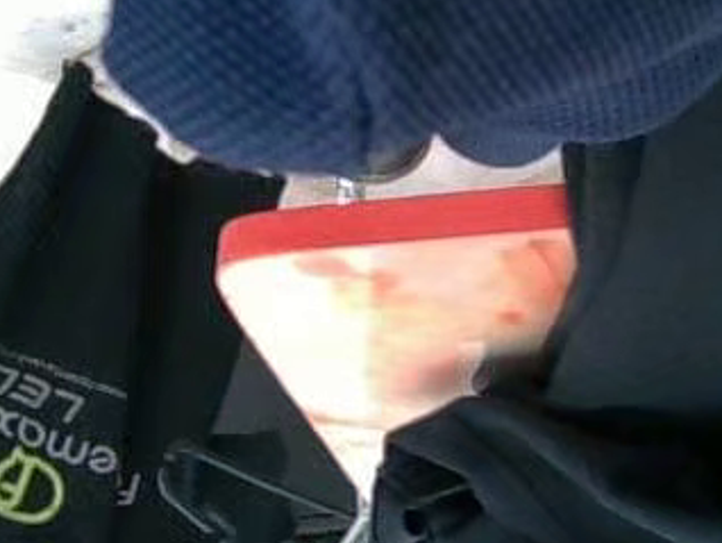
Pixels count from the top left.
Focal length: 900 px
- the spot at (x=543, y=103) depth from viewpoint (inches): 4
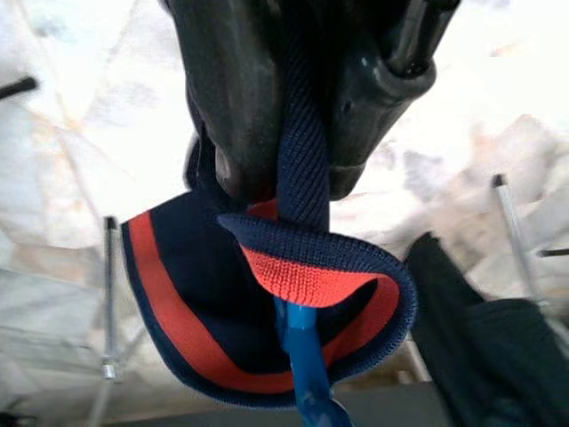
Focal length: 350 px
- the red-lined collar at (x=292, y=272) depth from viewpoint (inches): 3
